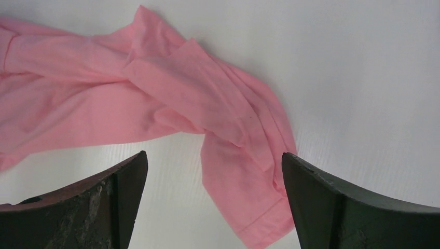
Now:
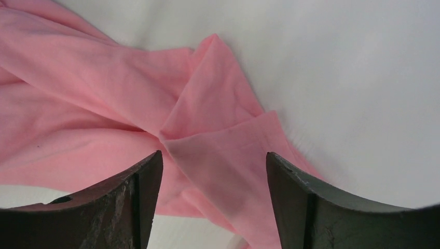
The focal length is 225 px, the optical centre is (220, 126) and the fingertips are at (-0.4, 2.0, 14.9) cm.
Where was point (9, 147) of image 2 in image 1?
[38, 120]
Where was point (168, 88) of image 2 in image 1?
[125, 51]
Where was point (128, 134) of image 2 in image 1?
[107, 84]
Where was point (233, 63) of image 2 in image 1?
[159, 20]
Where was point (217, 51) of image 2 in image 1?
[144, 14]
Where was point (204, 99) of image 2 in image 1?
[143, 44]
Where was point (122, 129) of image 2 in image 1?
[104, 84]
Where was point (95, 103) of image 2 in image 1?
[83, 73]
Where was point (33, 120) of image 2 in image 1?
[50, 98]
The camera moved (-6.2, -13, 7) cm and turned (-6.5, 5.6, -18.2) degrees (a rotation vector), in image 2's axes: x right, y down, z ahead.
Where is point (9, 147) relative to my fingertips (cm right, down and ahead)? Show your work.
In image 1: (38, 120)
Lens distortion: small
Corrected for the turn = (38, 120) rotated by (6.5, -5.6, 18.2) degrees = (10, 26)
Shift in y = 26 - 147 = -121 px
Pixels from centre = 26 - 126 = -100 px
Depth = (focal length · move down - pixels from centre · move ahead) / shift = (225 · (-13) - (-100) · 7) / (-121) = (-2925 - (-700)) / (-121) = -2225 / (-121) = 18.4 cm
Right of the camera ≈ -17.5 cm
Down from the camera ≈ 1.7 cm
Offset = (right, down, depth) - fingertips = (-17.5, 1.7, 18.4) - (-0.4, 2.0, 14.9) = (-17.1, -0.3, 3.5) cm
Between the fingers? no
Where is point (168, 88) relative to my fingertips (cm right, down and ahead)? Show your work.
In image 1: (125, 51)
Lens distortion: small
Corrected for the turn = (125, 51) rotated by (6.5, -5.6, 18.2) degrees = (128, -15)
Shift in y = -15 - 88 = -103 px
Pixels from centre = -15 - 126 = -141 px
Depth = (focal length · move down - pixels from centre · move ahead) / shift = (225 · (-13) - (-141) · 7) / (-103) = (-2925 - (-987)) / (-103) = -1938 / (-103) = 18.8 cm
Right of the camera = (x - centre x) · depth / focal length = (168 - 220) · 18.8 / 225 = -4.3 cm
Down from the camera = (y - centre y) · depth / focal length = (88 - 126) · 18.8 / 225 = -3.2 cm
Offset = (right, down, depth) - fingertips = (-4.3, -3.2, 18.8) - (-0.4, 2.0, 14.9) = (-3.9, -5.2, 3.9) cm
Between the fingers? no
